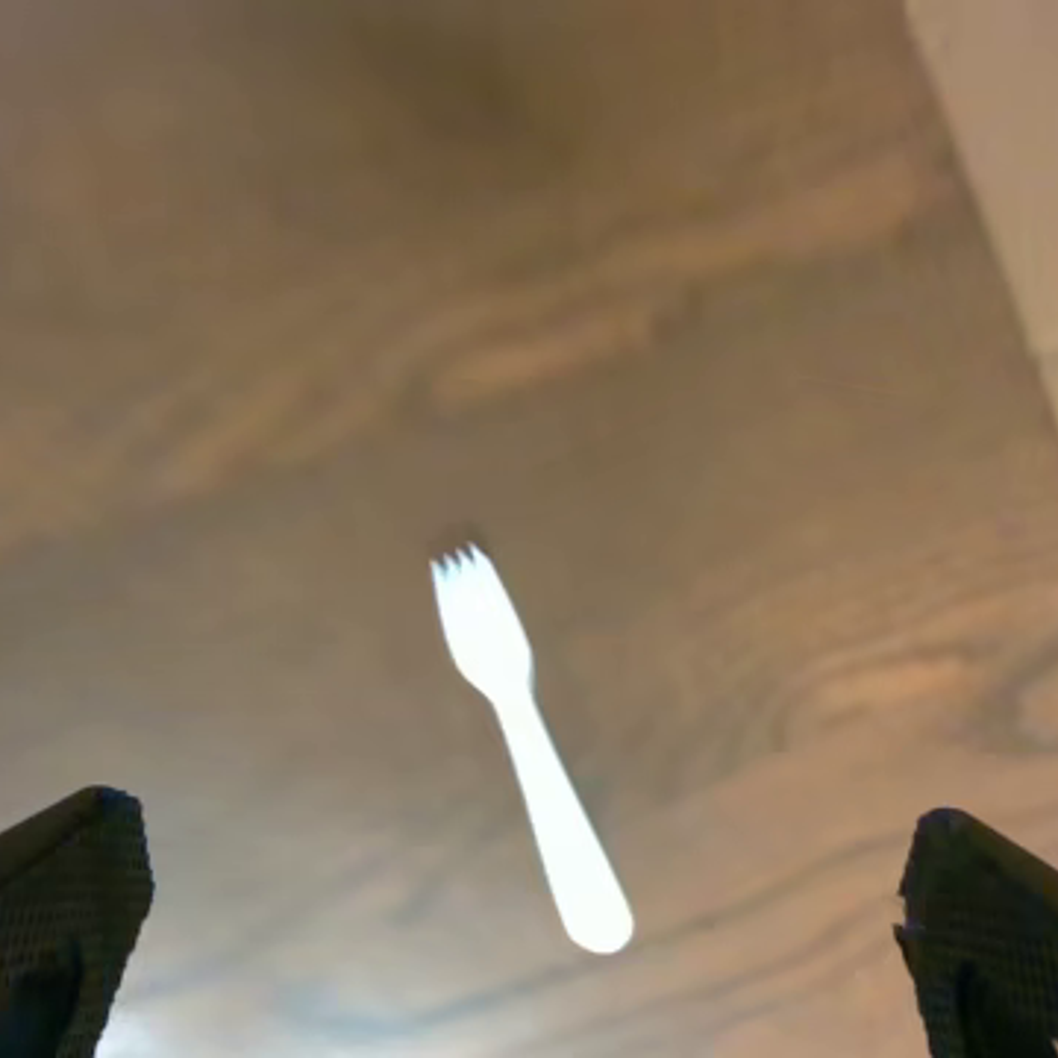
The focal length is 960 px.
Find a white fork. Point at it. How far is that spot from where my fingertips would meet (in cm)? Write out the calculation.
Where the fingertips would meet: at (515, 875), depth: about 9.5 cm
White fork: at (483, 630), depth: about 36.6 cm
Ahead = object depth - fingertip depth = 36.6 - 9.5 = 27.1 cm
Right of the fingertips: about -1.3 cm
Down from the fingertips: about 0.5 cm
Distance = sqrt(ahead^2 + right^2 + down^2) = sqrt(27.1^2 + (-1.3)^2 + 0.5^2) = 27.1 cm
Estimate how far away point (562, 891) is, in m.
0.364
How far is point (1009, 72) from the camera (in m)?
0.440
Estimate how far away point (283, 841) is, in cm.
34.4
